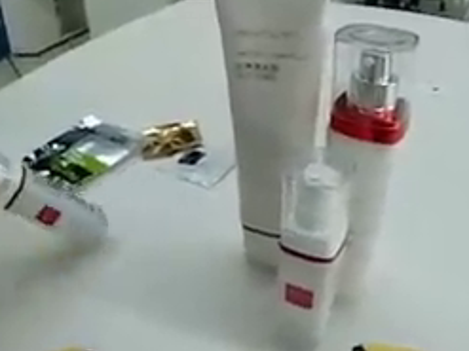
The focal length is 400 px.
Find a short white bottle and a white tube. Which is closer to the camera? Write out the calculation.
Short white bottle: at (316, 186), depth: about 16.3 cm
White tube: at (270, 19), depth: about 18.9 cm
Compare the depths: 16.3 < 18.9
Closer: short white bottle
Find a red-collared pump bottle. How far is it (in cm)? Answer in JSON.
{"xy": [371, 110], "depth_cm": 18.3}
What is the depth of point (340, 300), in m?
0.251
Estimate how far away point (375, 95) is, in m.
0.179
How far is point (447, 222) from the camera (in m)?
0.301
